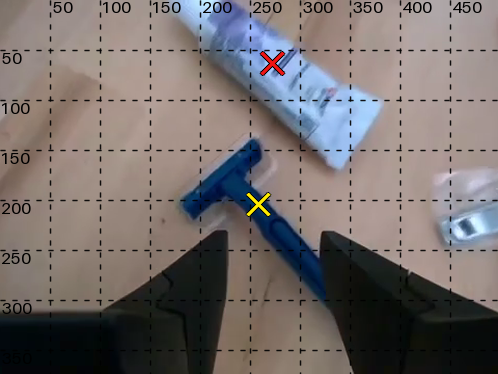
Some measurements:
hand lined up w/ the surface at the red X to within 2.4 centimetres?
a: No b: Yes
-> a
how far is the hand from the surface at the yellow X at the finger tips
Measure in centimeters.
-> 2.3 centimetres
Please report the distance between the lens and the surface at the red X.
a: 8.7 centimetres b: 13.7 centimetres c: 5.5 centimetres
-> b
